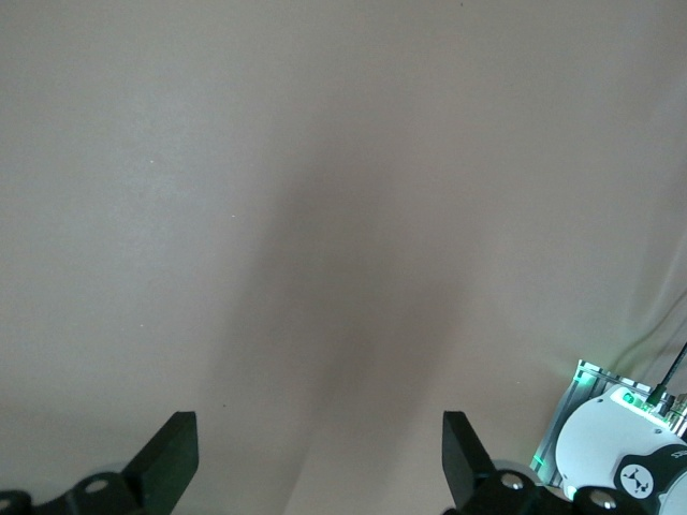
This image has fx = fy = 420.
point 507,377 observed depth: 56.8 cm
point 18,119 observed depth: 36.5 cm
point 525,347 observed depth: 56.9 cm
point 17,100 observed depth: 36.3 cm
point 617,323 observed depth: 61.4 cm
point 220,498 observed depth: 47.4 cm
